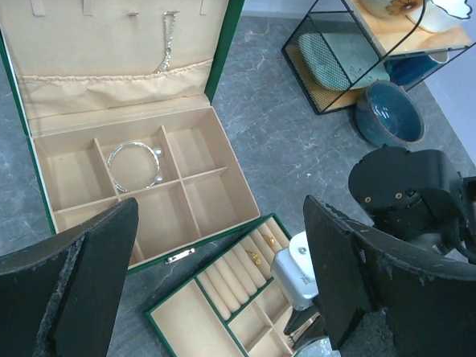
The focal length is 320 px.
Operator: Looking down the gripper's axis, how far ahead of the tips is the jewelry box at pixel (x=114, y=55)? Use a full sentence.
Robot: The along-axis distance from the fingertips to the jewelry box at pixel (x=114, y=55) works out to 0.216 metres.
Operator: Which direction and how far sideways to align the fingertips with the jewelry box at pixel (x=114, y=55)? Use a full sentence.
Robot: The arm's lateral step to align the jaws with the jewelry box at pixel (x=114, y=55) is 0.111 metres to the left.
